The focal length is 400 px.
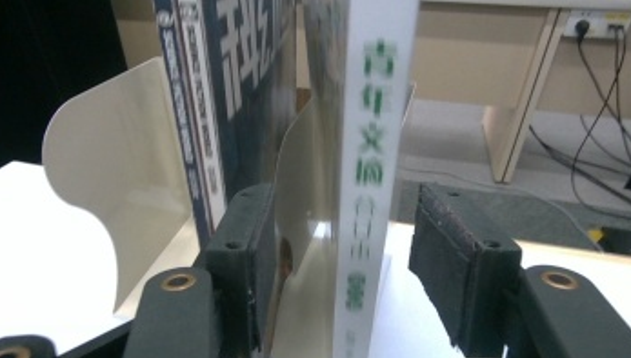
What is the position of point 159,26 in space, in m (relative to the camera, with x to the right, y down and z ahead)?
(-0.049, -0.048, 0.123)

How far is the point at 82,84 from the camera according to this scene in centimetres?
137.3

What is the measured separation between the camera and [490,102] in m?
1.466

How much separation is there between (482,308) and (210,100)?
105 mm

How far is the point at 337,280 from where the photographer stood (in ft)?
0.492

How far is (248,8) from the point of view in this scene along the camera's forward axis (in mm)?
162

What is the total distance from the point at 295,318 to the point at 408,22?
270mm

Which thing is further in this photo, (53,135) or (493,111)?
(493,111)

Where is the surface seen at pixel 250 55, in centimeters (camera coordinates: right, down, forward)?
(-2.9, -5.4, 17.3)

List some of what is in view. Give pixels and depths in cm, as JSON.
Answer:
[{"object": "darker book", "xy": [224, 88], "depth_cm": 14.4}, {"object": "upright white-spined book", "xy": [370, 177], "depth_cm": 12.3}]

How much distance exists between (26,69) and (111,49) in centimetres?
29.3

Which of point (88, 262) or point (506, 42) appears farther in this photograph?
point (506, 42)

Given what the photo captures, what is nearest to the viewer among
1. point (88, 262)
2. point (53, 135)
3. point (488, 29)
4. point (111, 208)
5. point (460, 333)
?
point (460, 333)

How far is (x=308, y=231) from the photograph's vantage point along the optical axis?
14.71 inches

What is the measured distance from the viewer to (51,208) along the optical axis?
43.6 cm

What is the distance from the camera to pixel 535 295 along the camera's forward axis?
2.50 inches

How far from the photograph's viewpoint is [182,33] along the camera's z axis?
0.124 metres

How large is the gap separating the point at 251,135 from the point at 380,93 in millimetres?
98
